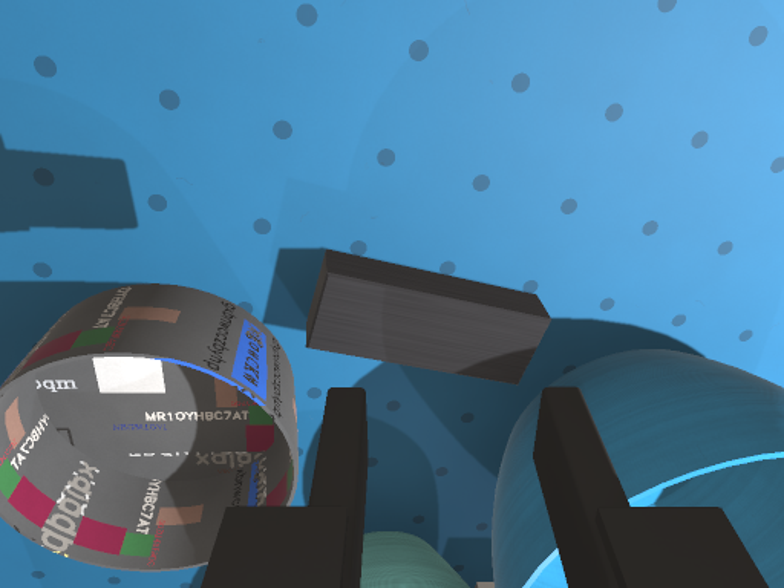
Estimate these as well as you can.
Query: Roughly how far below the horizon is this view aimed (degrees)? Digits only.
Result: 58
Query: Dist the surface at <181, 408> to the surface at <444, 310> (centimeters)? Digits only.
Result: 11.5
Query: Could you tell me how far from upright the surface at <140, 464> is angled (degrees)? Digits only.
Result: 90
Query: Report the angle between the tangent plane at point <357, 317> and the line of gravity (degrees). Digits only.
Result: 90
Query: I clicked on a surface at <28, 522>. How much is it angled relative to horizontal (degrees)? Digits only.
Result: 87
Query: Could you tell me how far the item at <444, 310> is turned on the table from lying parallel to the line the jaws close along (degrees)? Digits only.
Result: 18
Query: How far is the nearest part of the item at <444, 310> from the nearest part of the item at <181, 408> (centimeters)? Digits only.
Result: 1.3
